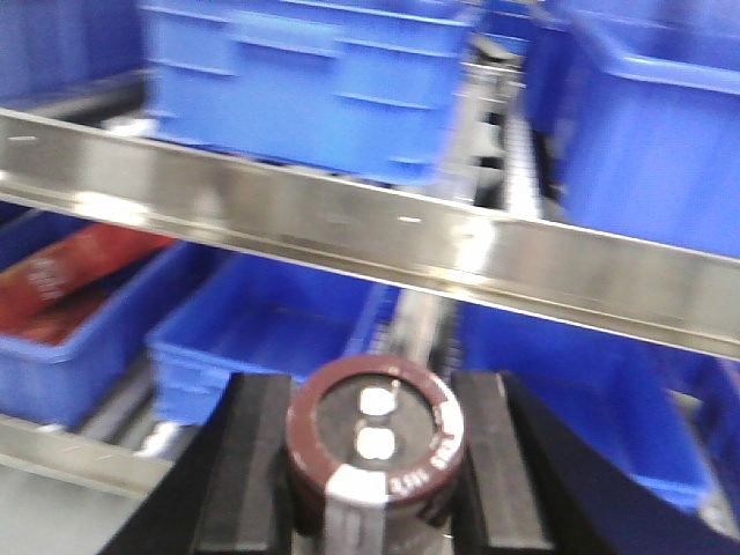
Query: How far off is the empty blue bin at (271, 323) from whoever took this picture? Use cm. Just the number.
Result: 134.8
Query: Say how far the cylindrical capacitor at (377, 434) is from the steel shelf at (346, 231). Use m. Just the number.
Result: 0.466
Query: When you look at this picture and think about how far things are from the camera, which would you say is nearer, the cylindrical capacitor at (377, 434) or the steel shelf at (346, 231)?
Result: cylindrical capacitor
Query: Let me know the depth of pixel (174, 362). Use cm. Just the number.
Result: 99.9
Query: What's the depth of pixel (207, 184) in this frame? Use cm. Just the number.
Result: 55.8
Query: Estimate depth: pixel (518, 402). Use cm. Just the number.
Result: 10.5
